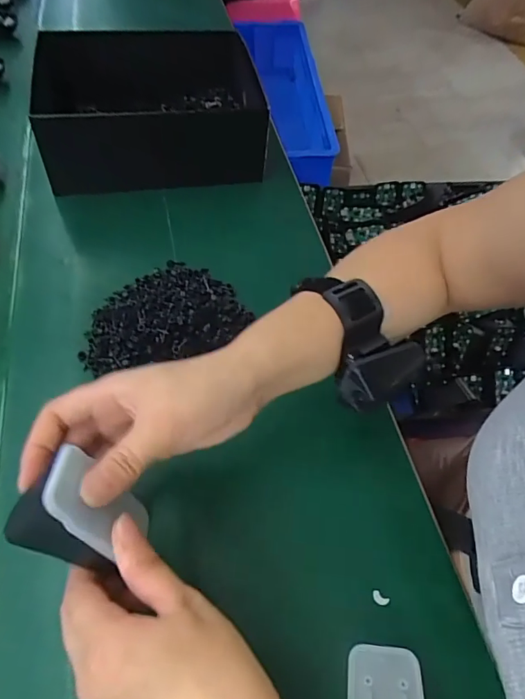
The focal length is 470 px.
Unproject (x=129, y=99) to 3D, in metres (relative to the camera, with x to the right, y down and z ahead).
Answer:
(-0.162, -0.306, 0.583)

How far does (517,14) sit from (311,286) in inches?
90.42

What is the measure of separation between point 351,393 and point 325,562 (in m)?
0.14

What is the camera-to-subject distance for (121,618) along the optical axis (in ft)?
0.70

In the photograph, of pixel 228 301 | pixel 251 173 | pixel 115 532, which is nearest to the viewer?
pixel 115 532

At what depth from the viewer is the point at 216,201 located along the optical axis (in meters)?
0.54

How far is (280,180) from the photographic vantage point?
21.52 inches

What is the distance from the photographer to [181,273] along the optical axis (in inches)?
17.17

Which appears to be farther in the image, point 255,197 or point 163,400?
point 255,197

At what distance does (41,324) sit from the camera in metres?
0.41

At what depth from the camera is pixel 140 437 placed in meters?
0.25

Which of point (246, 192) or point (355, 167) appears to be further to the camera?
point (355, 167)

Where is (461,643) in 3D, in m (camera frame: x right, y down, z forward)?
(0.131, 0.193, 0.310)

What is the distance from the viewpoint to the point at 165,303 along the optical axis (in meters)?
0.41

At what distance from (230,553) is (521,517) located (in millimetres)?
215

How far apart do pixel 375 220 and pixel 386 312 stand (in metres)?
0.45

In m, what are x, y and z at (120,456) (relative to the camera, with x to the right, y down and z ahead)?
(-0.075, 0.057, 0.250)

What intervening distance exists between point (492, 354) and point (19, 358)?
0.56m

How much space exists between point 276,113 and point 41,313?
1.07 metres

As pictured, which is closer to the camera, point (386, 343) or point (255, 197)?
point (386, 343)

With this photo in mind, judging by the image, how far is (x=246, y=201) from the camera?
0.55 meters

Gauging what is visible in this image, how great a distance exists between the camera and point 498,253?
309 mm

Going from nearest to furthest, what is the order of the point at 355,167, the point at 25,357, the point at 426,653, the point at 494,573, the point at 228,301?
the point at 494,573
the point at 426,653
the point at 25,357
the point at 228,301
the point at 355,167
